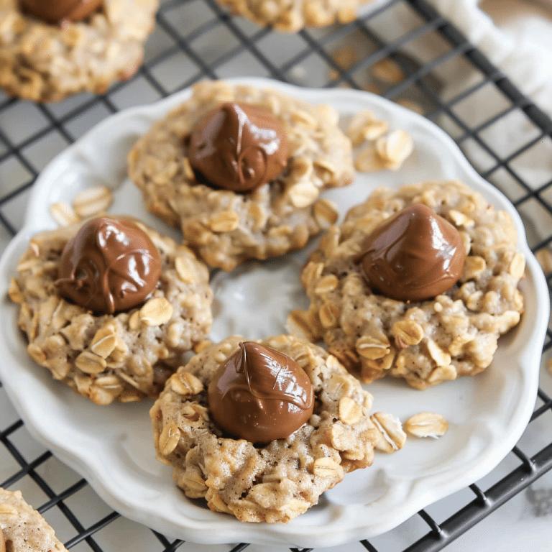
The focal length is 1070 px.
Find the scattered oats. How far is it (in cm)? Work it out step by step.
Location: (426, 425)
Endpoints: (403, 425), (448, 425)
Size in pixels = 448 − 403 = 45 px
Physical size ≈ 1.0 cm
Distance from the camera = focal length × physical size ÷ size in pixels = 1070 × 1.0 ÷ 45 = 23.8 cm
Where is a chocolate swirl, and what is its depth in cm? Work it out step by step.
Location: (413, 256)
Endpoints: (361, 269), (462, 241)
Size in pixels = √((462 − 361)² + (269 − 241)²) = 105 px
Physical size ≈ 2.4 cm
Distance from the camera = focal length × physical size ÷ size in pixels = 1070 × 2.4 ÷ 105 = 24.5 cm
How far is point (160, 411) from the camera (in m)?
0.244
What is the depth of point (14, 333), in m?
0.263
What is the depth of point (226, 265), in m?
0.269
